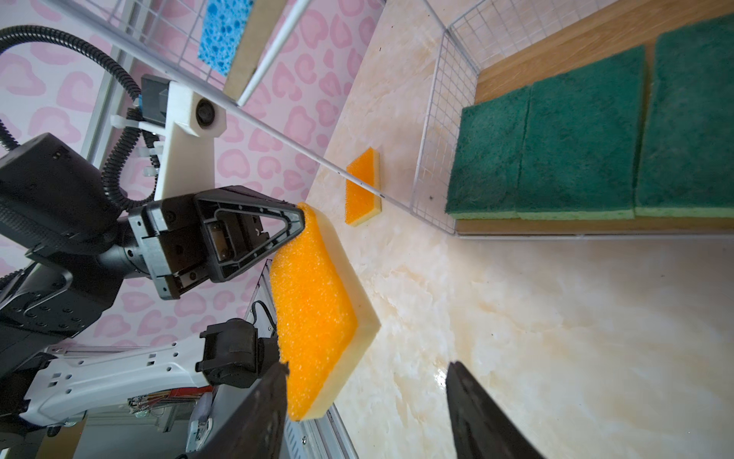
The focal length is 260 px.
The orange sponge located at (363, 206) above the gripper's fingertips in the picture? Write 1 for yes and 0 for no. 1.
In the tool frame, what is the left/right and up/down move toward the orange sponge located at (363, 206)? The alignment correction needed for the orange sponge located at (363, 206) in the gripper's own frame is 2 millimetres to the right and 68 millimetres down.
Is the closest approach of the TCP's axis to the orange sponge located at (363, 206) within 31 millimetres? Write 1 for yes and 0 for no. 0
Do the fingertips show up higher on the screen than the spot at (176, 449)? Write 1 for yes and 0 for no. 1.
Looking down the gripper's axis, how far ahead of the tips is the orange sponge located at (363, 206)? Ignoring sideways offset, the orange sponge located at (363, 206) is ahead of the fingertips along the gripper's pointing direction by 330 millimetres.
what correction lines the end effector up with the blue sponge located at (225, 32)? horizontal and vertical The in-plane displacement between the gripper axis and the blue sponge located at (225, 32) amounts to 56 millimetres to the left and 108 millimetres up.
